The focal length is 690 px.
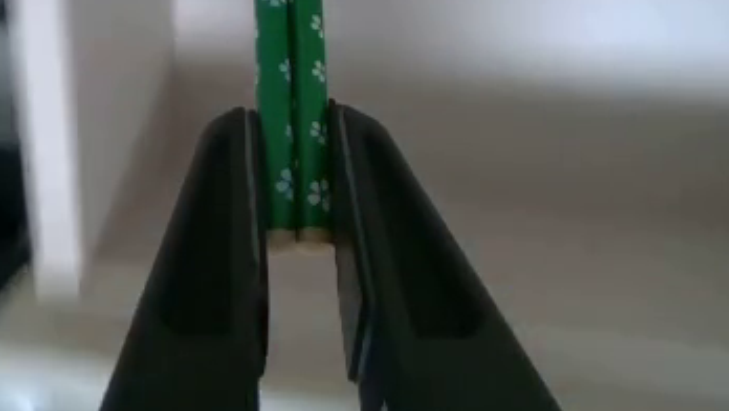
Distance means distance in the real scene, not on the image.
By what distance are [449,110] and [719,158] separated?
0.133m

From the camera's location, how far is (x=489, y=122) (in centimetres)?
37.0

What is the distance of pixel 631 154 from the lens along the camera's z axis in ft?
1.233

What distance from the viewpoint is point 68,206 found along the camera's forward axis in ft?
0.652

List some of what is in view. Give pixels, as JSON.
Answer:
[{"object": "chopsticks", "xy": [283, 19]}]

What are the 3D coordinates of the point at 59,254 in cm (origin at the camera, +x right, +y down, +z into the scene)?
(-9.6, 1.6, 20.7)

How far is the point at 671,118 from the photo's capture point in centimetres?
36.6

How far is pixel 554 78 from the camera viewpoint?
0.360 metres

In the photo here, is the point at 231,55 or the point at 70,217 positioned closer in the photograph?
the point at 70,217

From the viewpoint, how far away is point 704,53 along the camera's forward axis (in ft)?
1.146

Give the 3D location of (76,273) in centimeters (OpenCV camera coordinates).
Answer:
(-9.3, 2.2, 21.2)

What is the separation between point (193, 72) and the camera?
35.6 centimetres

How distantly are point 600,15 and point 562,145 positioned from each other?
0.224 feet

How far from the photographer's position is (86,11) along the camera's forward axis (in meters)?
0.193

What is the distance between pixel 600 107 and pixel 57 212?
0.895 feet

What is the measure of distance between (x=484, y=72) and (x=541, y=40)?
30mm

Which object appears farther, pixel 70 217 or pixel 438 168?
pixel 438 168
